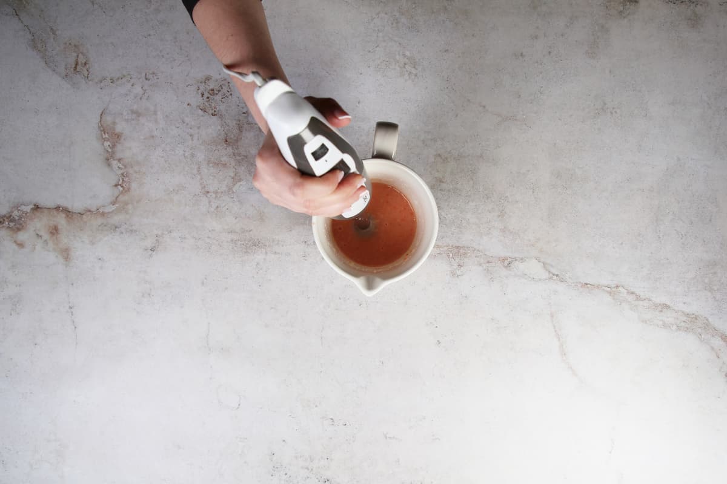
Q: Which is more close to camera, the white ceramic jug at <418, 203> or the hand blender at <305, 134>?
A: The hand blender
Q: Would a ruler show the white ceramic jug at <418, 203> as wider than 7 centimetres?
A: Yes
